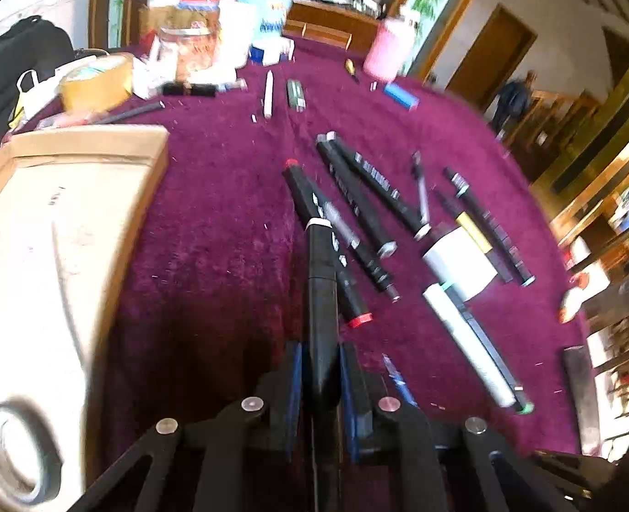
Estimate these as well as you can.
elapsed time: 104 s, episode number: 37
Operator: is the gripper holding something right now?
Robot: yes, a black pen or marker
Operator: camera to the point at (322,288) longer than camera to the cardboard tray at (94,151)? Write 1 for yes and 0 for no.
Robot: 0
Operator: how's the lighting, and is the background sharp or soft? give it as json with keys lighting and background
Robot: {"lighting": "bright", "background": "soft"}
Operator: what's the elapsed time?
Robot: 104 s
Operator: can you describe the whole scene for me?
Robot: a dark gripper is holding a black pen or marker over a table covered in a purple cloth, with lots of other markers and pens scattered around. there's a shallow cardboard tray on the left and a clutter of containers and a roll of tape toward the back. behind the table is a room with wooden furniture and a door.
